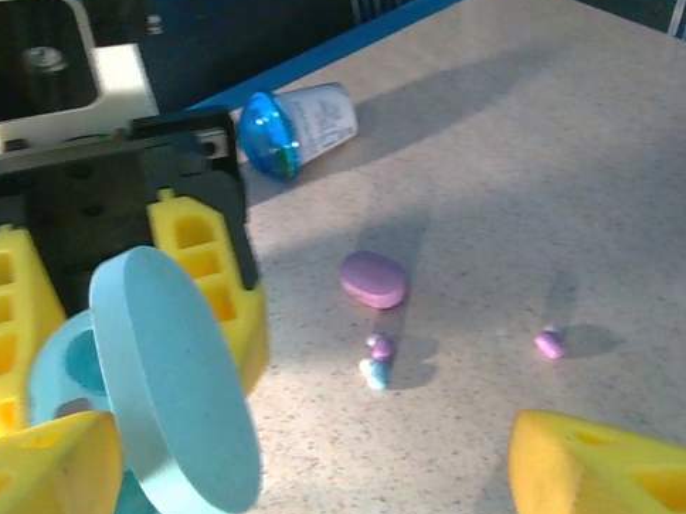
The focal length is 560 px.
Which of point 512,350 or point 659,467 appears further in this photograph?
point 512,350

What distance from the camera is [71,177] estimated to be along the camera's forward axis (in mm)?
169

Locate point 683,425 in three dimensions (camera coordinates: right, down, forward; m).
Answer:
(0.222, 0.110, 0.380)

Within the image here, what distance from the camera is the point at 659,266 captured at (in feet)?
1.510

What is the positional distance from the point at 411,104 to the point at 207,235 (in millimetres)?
538

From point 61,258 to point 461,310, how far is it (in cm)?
34.9

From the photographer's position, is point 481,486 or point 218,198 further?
point 481,486

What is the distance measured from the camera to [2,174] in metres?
0.163

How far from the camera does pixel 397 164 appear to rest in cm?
59.3

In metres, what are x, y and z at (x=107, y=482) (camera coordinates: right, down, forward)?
(-0.038, 0.036, 0.088)

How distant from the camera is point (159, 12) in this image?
0.662m

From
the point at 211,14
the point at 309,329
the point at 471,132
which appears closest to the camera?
the point at 309,329

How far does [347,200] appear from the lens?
22.54 inches

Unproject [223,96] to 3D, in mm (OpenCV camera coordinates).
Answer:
(-169, -227, 767)

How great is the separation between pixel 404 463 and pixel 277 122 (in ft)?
1.116

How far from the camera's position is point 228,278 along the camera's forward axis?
0.513 feet

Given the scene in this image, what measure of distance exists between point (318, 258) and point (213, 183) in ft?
1.176

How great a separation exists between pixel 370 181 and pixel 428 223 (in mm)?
87

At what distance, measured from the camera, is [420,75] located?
0.696 meters

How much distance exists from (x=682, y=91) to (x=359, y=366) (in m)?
0.452

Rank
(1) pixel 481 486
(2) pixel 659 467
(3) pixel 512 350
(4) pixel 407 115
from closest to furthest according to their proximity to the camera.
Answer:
(2) pixel 659 467
(1) pixel 481 486
(3) pixel 512 350
(4) pixel 407 115

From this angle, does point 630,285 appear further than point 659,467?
Yes

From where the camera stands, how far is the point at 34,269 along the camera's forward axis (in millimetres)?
152
